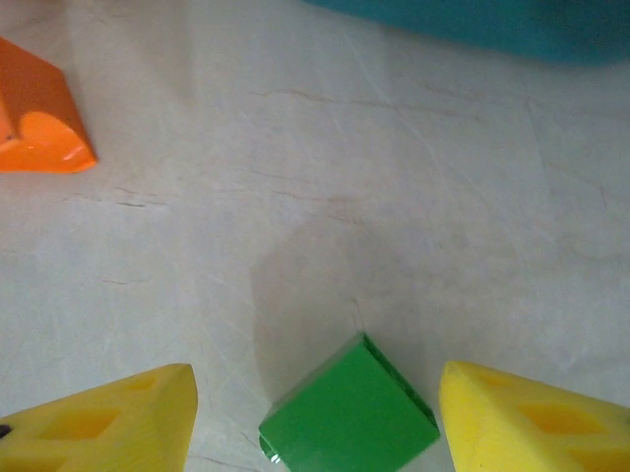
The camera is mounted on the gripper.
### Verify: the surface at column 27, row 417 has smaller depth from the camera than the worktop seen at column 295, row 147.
Yes.

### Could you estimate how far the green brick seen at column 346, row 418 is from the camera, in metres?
Approx. 0.100 m.

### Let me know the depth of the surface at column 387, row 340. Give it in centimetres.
Approx. 11.5 cm.

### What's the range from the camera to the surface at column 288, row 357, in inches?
Approx. 4.7 in.

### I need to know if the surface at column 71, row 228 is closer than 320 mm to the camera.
Yes.

